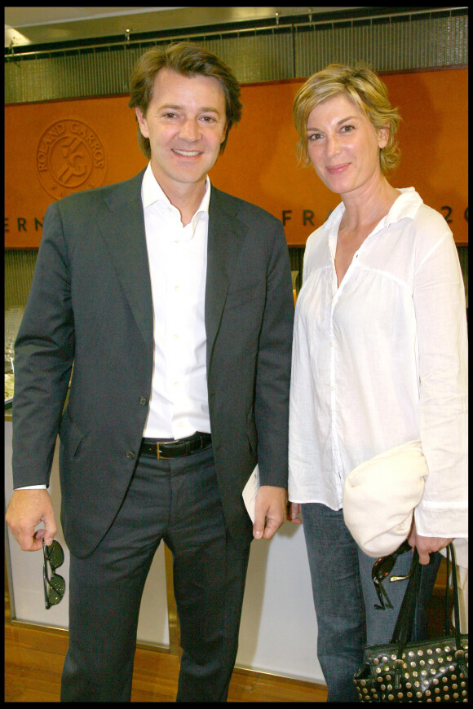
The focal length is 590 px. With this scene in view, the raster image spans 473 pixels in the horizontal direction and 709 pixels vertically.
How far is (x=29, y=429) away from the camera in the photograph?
4.69 ft

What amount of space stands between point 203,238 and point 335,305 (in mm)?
386

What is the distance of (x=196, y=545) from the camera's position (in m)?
1.54

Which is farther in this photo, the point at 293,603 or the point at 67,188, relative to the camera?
the point at 67,188

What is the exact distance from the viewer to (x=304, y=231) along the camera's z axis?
3.40 m

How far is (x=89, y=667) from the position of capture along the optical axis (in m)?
1.49

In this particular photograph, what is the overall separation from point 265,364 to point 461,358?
51cm

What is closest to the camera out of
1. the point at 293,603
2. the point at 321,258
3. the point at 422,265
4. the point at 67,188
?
the point at 422,265

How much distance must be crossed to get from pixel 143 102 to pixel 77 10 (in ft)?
8.00

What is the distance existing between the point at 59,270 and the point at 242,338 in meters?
0.47

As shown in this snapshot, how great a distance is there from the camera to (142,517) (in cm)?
146

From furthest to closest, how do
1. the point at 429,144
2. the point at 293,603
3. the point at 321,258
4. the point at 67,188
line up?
the point at 67,188
the point at 429,144
the point at 293,603
the point at 321,258

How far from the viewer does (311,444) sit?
1.52 meters

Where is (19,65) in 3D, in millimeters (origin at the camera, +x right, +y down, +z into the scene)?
(-1389, -1854, 3789)

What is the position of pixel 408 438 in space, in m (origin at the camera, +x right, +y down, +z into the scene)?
(0.39, 0.19, 1.35)

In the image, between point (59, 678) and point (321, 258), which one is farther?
point (59, 678)

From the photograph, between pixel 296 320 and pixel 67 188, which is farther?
pixel 67 188

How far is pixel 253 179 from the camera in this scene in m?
3.46

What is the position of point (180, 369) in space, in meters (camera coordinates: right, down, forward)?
(-0.14, 0.04, 1.45)

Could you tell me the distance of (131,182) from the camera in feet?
4.97

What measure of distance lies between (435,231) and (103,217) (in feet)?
2.52

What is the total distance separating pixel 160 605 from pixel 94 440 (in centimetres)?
112

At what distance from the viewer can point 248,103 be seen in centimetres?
337
